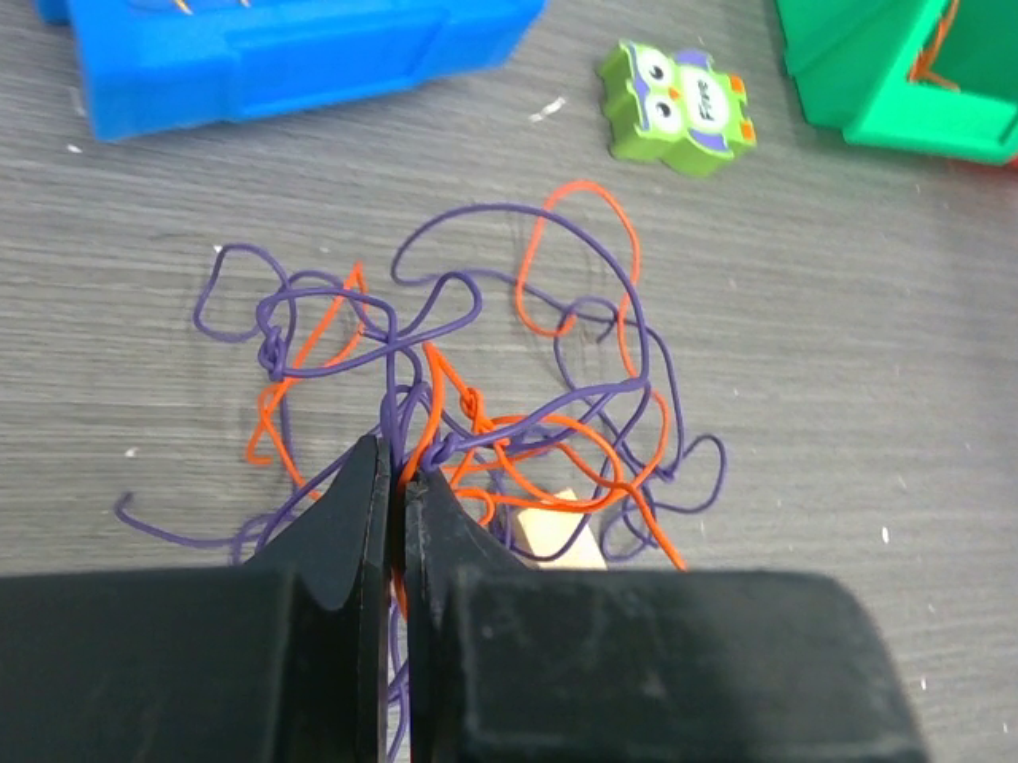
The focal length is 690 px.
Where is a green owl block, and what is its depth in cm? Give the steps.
Location: (673, 102)
Edges: (669, 164), (684, 51)
Size in pixels = √((684 - 669)² + (164 - 51)²) = 114 px
True size ≈ 5.2 cm
Depth = focal length × true size / size in pixels = 690 × 5.2 / 114 = 31.5 cm
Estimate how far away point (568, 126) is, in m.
0.30
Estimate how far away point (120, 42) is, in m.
0.17
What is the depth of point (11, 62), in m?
0.22
